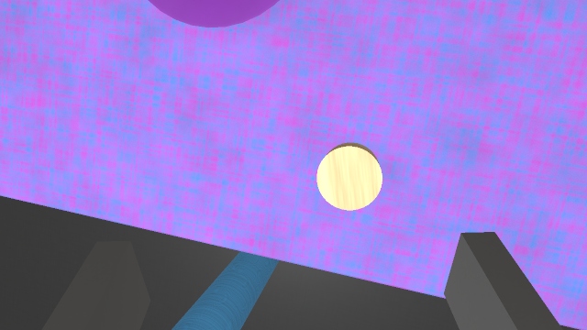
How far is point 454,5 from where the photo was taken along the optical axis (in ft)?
1.026

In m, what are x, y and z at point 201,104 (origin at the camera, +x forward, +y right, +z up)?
(0.365, -0.090, 0.059)

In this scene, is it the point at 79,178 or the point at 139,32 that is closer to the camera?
the point at 139,32

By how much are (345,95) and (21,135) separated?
1.156 ft

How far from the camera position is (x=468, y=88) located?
0.320 metres

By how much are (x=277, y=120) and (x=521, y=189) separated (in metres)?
0.225

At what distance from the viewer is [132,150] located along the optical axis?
385 mm

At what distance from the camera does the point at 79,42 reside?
0.379m

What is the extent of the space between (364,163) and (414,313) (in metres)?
0.937

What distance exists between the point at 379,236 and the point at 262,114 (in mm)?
160

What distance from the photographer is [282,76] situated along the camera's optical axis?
0.347 meters

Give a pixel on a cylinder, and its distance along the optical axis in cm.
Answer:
(349, 176), 30.7 cm

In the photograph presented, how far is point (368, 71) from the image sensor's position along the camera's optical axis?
333mm

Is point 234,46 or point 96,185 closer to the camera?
point 234,46

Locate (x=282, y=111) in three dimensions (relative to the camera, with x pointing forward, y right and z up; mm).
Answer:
(351, -11, 51)

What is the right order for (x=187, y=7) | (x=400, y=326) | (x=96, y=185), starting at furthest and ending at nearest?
(x=400, y=326), (x=96, y=185), (x=187, y=7)

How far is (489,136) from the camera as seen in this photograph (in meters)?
0.322

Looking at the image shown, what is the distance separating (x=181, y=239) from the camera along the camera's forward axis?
118.3cm
